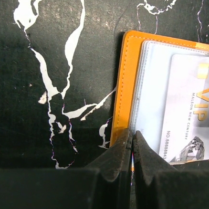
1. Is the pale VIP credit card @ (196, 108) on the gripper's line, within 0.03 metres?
no
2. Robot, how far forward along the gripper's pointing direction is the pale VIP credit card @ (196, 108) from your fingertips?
0.022 metres
